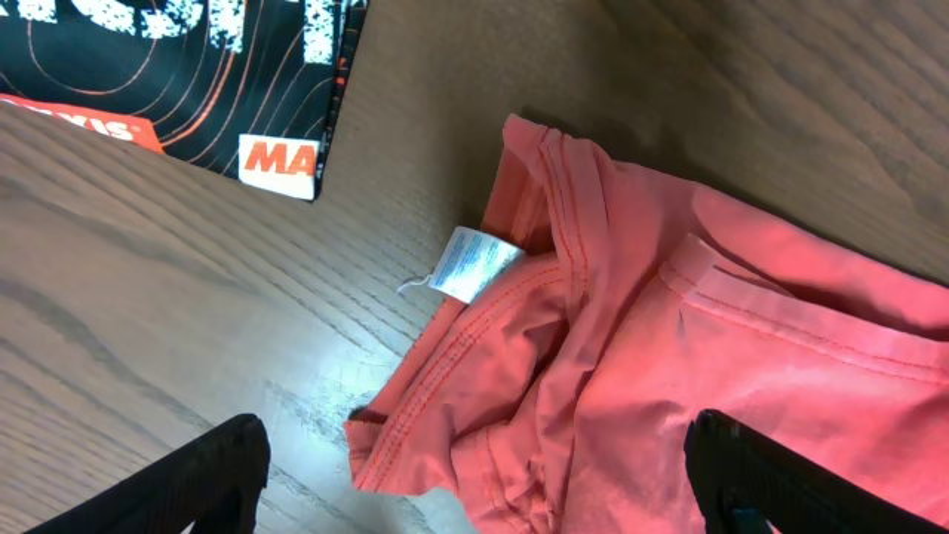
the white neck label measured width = 25 mm
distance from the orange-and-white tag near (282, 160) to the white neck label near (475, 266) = 93 mm
